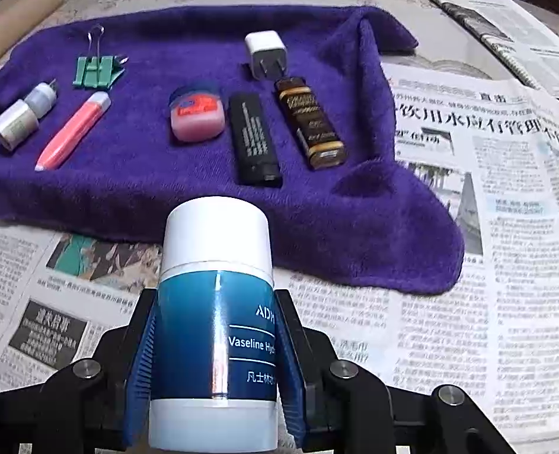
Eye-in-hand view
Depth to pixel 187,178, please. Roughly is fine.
203 millimetres

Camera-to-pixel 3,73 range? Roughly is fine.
246 millimetres

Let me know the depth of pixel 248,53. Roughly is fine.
244 millimetres

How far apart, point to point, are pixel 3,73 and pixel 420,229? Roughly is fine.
360 millimetres

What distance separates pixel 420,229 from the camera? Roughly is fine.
164 millimetres

